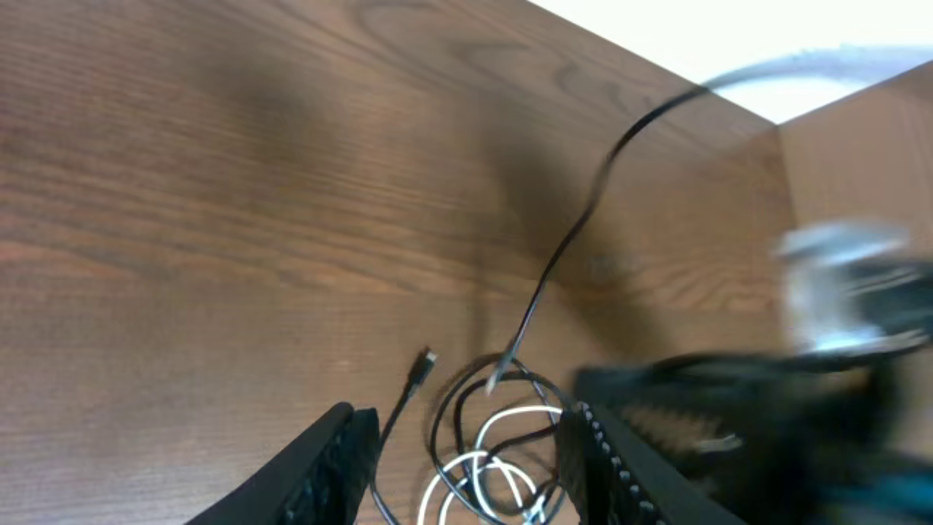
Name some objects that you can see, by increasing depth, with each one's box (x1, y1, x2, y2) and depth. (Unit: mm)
1. black cable: [370, 349, 436, 525], 372 mm
2. black cable: [487, 86, 710, 392], 547 mm

